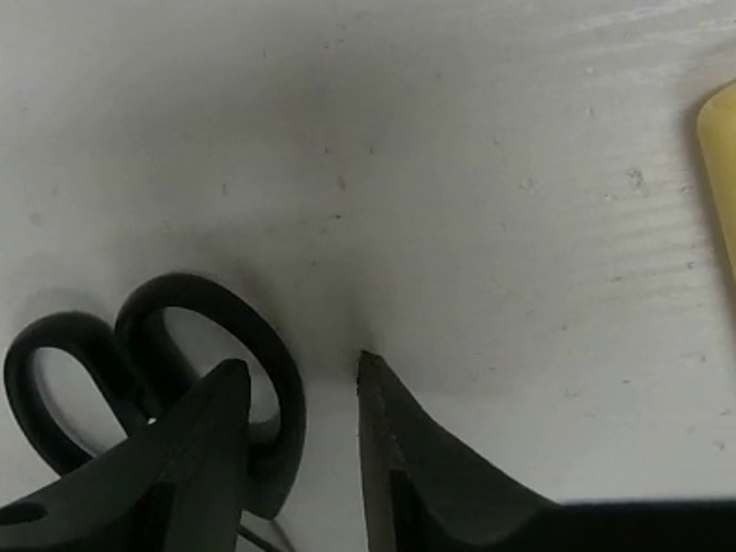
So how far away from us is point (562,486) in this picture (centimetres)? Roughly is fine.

about 16 centimeters

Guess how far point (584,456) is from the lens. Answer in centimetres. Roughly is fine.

about 16 centimeters

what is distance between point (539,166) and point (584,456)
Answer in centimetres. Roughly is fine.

about 6 centimeters

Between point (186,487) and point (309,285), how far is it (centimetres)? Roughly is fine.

about 6 centimeters

